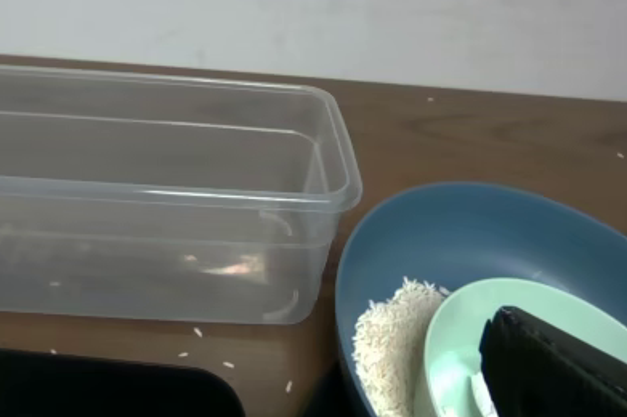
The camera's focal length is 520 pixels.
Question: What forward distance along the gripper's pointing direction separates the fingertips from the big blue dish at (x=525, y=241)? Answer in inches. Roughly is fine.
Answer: 7 in

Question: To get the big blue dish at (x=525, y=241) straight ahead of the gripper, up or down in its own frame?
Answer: down

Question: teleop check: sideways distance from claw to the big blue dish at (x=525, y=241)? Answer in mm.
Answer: 170 mm right

